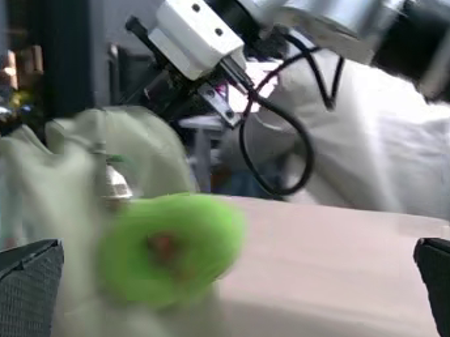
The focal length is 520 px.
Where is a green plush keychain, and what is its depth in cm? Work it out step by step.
Pixel: (168, 246)
Edge pixels: (98, 250), (238, 250)
Size in the image = 238 - 98 = 140 px
Real size ≈ 7.6 cm
Depth = focal length × real size / size in the image = 520 × 7.6 / 140 = 28.2 cm
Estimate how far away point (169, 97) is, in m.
0.364
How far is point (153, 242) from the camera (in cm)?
28.1
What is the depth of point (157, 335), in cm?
29.1
